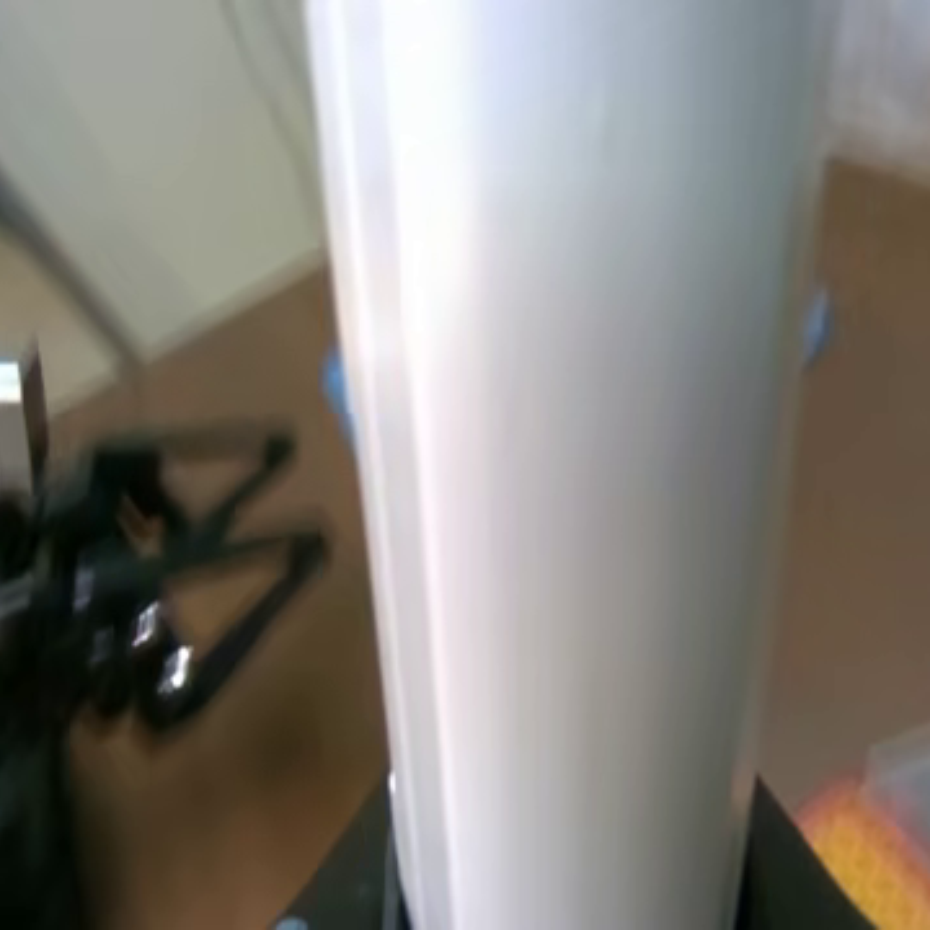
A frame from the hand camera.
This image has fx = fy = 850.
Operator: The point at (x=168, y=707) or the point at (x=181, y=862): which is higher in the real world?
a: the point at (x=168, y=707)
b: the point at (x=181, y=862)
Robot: a: the point at (x=168, y=707)
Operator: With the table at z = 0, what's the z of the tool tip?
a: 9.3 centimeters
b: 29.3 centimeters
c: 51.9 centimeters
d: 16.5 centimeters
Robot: b: 29.3 centimeters
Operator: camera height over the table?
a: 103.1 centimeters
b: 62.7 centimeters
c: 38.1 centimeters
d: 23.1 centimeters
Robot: c: 38.1 centimeters
